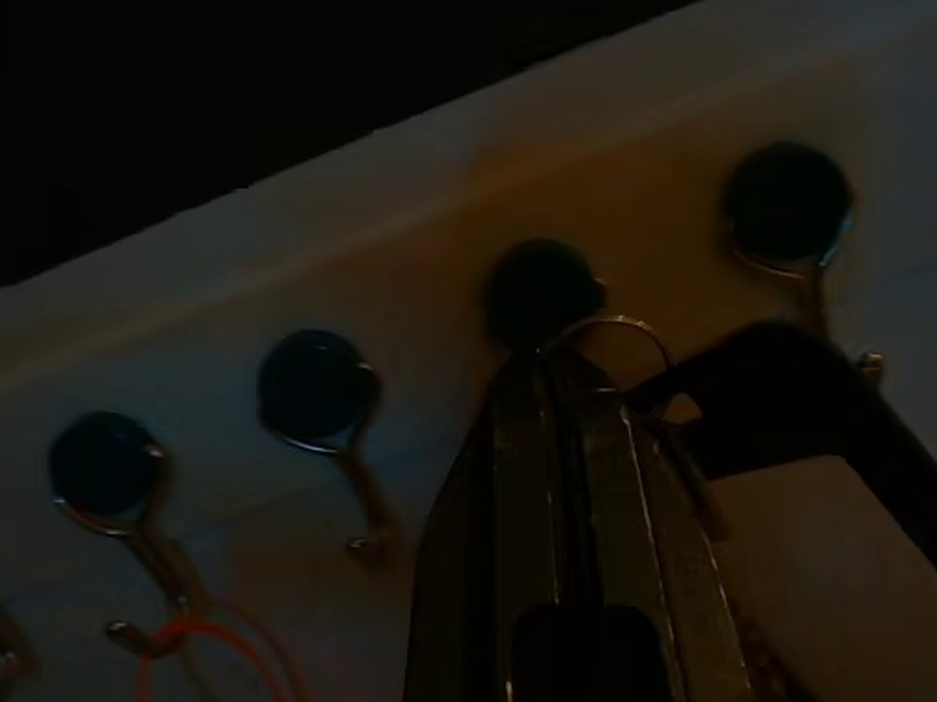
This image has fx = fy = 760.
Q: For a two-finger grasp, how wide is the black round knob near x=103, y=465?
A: ~2.0 cm
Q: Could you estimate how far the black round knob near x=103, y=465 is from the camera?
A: ~13.2 cm
